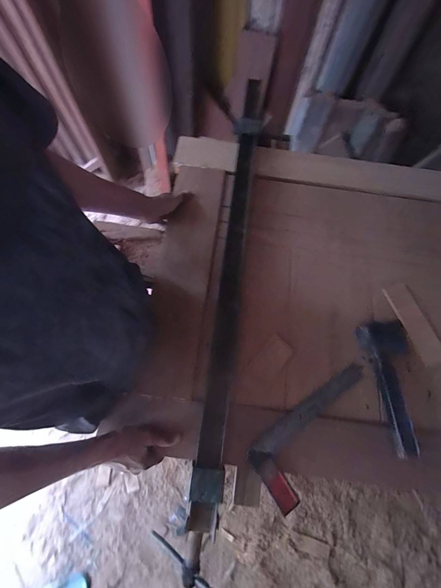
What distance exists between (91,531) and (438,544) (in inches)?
57.83

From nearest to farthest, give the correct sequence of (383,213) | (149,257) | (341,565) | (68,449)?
(68,449)
(149,257)
(383,213)
(341,565)

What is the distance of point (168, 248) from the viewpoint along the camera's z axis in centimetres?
57.5

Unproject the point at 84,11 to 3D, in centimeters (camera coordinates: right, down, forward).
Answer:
(-42.9, -89.2, 73.1)

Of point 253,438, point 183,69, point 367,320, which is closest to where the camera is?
point 253,438

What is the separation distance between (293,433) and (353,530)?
1018 millimetres

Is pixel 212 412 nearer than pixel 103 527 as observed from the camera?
Yes

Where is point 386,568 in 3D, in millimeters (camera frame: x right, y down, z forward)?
(680, 1128, 951)

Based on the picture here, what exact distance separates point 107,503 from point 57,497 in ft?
0.719

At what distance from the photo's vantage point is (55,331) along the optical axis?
8.81 inches

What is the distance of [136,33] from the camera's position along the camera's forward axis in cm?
72.2

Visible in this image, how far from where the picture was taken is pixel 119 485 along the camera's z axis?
105.0 cm

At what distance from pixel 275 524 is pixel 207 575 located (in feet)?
1.096

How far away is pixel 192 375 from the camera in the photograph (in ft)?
1.636

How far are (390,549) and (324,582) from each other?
308 millimetres

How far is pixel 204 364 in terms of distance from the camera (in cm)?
50.7

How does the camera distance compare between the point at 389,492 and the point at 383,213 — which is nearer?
the point at 383,213

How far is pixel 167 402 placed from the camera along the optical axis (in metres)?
0.482

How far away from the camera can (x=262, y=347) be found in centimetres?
51.6

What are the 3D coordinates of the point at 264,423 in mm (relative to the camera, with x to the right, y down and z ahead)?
(90, 266, 478)

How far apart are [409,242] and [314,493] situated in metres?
1.143

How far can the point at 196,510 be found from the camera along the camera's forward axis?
402mm

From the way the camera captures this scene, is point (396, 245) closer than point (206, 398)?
No
